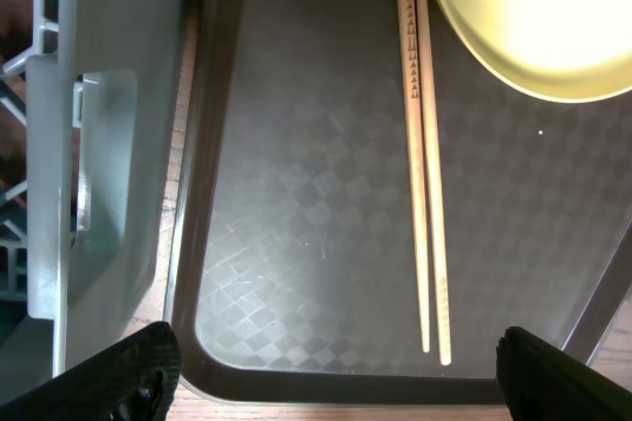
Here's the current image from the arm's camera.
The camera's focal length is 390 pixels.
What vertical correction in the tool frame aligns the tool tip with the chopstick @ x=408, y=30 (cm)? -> 6.8 cm up
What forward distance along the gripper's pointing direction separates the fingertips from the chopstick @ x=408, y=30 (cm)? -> 13.0 cm
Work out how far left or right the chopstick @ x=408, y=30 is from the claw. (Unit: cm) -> 3.4 cm to the right
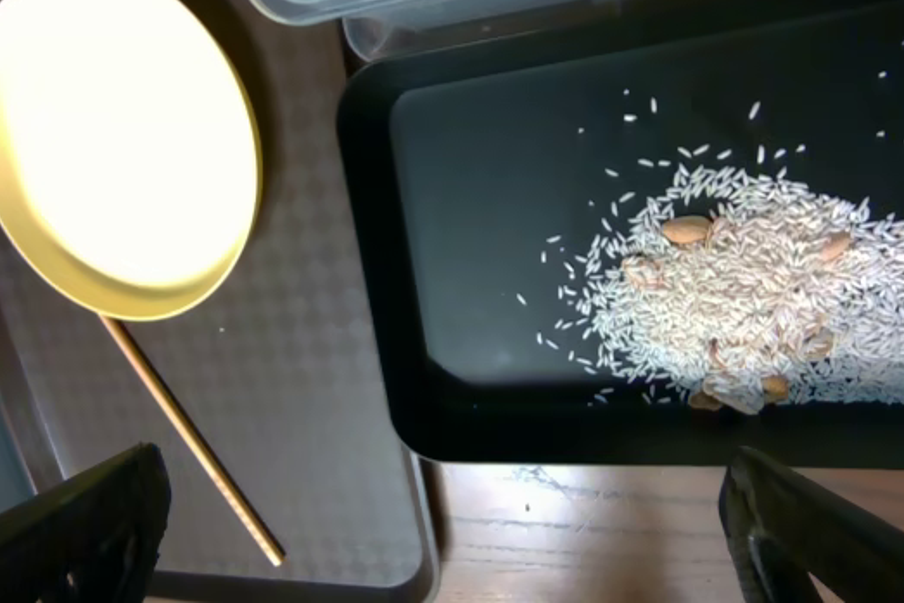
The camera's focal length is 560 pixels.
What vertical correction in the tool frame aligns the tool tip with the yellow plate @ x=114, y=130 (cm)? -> 2.3 cm up
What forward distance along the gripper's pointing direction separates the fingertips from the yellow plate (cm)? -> 24.8 cm
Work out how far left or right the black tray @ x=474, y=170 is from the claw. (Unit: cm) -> 1.6 cm to the right
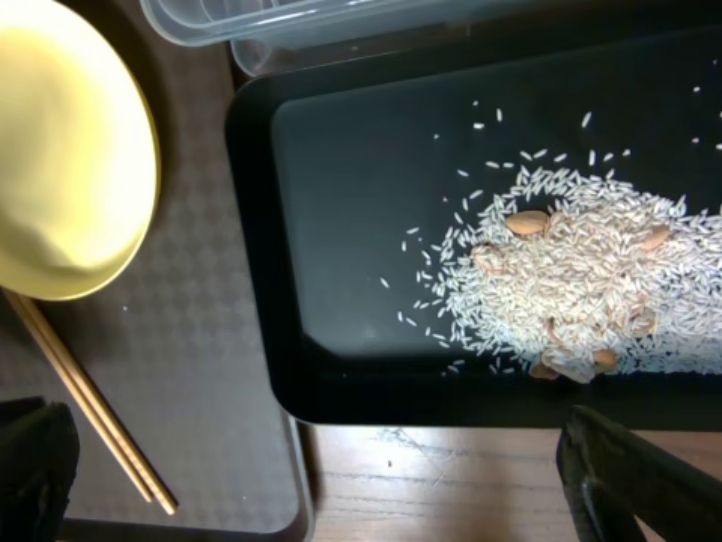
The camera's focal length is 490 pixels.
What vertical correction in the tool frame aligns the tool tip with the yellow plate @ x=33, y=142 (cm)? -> 1.5 cm up
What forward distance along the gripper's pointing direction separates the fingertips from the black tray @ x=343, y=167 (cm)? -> 19.7 cm
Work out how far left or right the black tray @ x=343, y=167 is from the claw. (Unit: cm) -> 1.6 cm to the right
